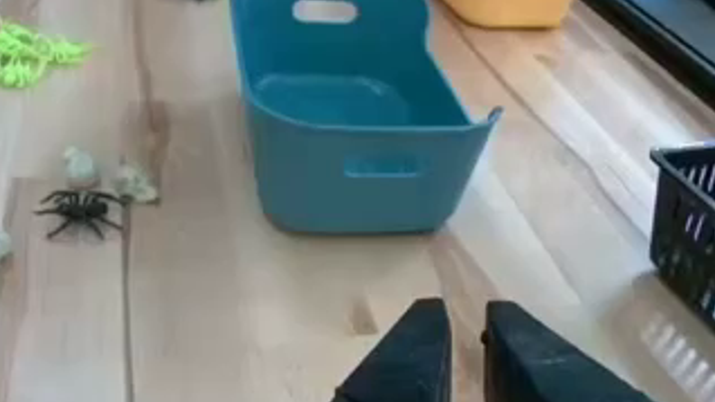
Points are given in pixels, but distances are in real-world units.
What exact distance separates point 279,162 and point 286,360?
0.085 meters

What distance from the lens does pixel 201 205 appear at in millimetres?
370

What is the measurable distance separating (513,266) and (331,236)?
9.0 cm

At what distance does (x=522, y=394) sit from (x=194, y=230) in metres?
0.288

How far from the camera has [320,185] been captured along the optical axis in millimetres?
324

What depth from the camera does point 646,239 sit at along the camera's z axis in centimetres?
38.3

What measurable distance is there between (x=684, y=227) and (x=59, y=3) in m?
0.434

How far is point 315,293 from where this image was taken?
0.327 m

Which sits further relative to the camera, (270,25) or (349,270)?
(270,25)

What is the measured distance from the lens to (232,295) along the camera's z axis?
0.322 m

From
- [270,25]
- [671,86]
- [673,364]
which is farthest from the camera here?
[671,86]

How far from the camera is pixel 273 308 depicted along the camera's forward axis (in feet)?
1.041

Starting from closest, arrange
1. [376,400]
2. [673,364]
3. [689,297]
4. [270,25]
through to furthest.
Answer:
1. [376,400]
2. [673,364]
3. [689,297]
4. [270,25]

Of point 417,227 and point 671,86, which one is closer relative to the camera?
point 417,227

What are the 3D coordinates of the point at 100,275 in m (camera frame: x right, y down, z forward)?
(-0.111, 0.032, 0.325)

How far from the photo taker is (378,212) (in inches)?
13.41

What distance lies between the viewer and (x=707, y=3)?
2883 mm

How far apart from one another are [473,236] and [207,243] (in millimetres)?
130

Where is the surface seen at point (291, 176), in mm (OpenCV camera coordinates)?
(-28, -11, 324)

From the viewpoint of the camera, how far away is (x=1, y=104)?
1.381 ft

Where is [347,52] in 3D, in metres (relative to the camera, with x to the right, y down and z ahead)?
(-0.005, -0.090, 0.448)

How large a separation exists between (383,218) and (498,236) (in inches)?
2.61

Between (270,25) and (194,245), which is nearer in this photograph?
(194,245)
